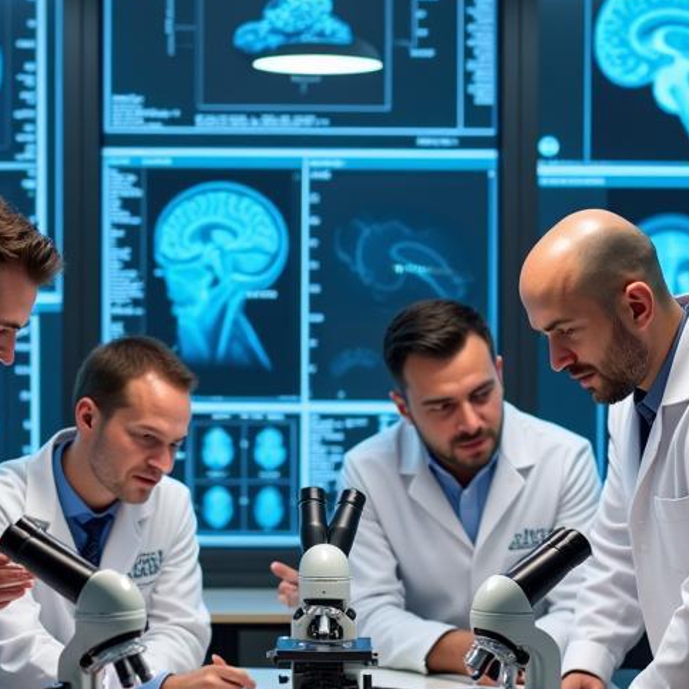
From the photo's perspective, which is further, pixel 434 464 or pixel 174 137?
pixel 174 137

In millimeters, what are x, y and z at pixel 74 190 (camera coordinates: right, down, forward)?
(-757, -431, 4369)

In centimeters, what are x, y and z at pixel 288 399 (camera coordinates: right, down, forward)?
(-16, 16, 443)

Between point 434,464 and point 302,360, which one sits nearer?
point 434,464

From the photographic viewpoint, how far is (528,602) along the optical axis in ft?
6.77

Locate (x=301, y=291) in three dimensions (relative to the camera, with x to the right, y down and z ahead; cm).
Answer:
(-12, -15, 445)

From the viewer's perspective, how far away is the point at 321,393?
4439 millimetres

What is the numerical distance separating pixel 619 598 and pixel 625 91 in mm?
1917

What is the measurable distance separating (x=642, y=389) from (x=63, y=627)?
122 centimetres

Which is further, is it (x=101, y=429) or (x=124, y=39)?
(x=124, y=39)

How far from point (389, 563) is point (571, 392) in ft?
3.86

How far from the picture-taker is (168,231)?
442 cm

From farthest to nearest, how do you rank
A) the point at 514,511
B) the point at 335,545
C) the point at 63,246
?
the point at 63,246
the point at 514,511
the point at 335,545

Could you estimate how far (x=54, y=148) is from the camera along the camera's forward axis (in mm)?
4396

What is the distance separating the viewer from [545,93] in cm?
445

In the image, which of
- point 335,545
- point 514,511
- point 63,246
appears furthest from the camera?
point 63,246

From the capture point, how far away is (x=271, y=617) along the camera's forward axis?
12.4 feet

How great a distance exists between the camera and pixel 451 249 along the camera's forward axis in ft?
14.6

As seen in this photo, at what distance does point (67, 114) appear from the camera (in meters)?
4.36

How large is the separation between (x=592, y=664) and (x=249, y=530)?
168cm

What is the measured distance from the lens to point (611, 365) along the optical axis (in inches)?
107

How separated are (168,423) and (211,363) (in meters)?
1.44

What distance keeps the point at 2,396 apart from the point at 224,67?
1121 mm
